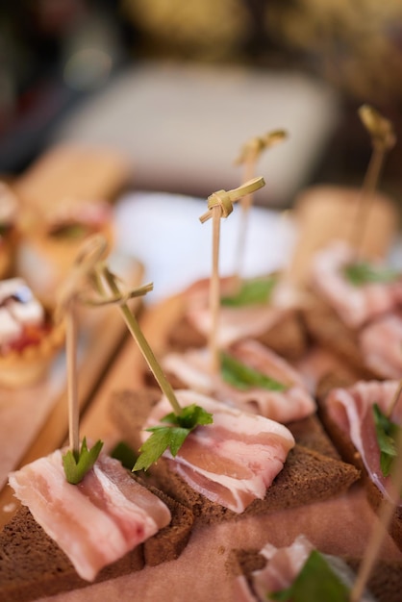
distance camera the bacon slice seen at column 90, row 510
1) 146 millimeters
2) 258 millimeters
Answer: 2)
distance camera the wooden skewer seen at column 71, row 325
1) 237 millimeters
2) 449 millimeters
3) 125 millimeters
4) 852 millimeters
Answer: 1)
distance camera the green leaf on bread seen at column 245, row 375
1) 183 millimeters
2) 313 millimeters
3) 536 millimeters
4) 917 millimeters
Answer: 2)
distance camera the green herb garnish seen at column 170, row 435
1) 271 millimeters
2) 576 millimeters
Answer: 1)
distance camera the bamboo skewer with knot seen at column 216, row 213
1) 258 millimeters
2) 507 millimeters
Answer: 1)
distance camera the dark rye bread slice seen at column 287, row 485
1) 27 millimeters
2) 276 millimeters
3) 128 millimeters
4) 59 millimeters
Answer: 2)
